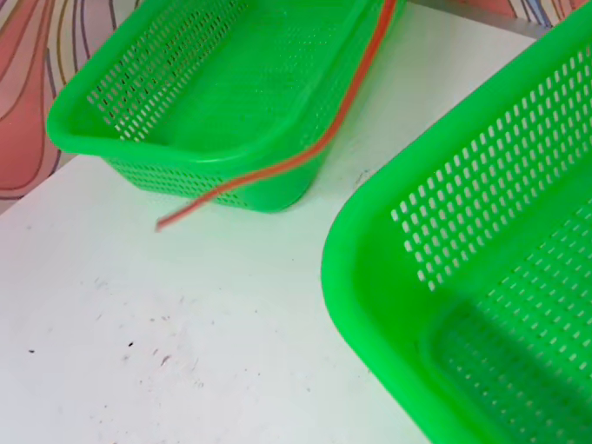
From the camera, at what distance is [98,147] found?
466mm

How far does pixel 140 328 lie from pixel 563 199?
326mm

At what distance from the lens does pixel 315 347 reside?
40.2cm

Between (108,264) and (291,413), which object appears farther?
(108,264)

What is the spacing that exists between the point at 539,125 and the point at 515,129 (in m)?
0.021

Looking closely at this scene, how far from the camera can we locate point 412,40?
579 millimetres

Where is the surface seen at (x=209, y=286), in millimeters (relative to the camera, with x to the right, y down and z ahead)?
(-69, 45, 471)

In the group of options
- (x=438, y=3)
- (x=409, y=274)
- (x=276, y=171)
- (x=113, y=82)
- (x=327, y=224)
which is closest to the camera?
(x=409, y=274)

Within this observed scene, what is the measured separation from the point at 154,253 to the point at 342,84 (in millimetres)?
212

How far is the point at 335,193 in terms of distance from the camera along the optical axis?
19.02 inches

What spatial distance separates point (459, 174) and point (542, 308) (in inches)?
3.61

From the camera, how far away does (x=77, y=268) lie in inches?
21.15

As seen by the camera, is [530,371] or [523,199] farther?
[523,199]

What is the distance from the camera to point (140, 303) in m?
0.484

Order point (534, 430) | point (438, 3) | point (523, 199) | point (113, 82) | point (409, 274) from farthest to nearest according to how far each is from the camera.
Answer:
point (438, 3), point (113, 82), point (523, 199), point (409, 274), point (534, 430)

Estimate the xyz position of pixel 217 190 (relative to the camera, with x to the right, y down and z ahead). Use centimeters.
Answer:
(-6.3, -2.5, 47.7)

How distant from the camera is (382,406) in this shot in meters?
0.363

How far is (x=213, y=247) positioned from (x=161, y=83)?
0.693 feet

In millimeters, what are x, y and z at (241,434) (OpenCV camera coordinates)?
(-34, 124, 384)

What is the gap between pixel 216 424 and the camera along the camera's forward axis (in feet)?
1.296

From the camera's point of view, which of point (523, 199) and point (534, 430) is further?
point (523, 199)

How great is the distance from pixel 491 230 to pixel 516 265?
2.6cm

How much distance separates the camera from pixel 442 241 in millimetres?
368
